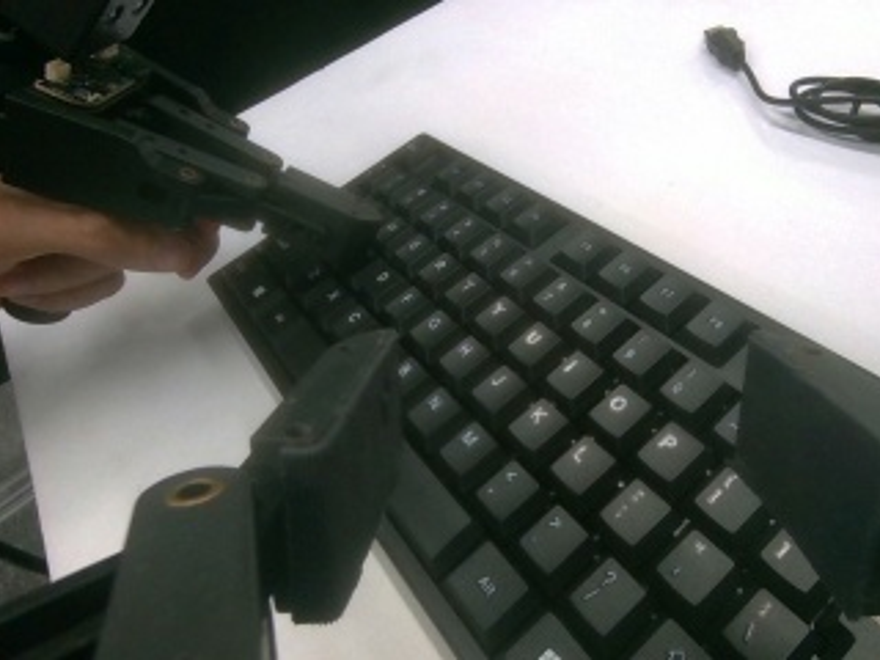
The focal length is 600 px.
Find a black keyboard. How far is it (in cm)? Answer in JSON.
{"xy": [584, 540], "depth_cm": 14.8}
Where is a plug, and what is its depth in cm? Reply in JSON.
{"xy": [724, 45], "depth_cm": 31.6}
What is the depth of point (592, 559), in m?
0.148
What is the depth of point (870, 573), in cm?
6.9
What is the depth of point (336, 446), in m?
0.071
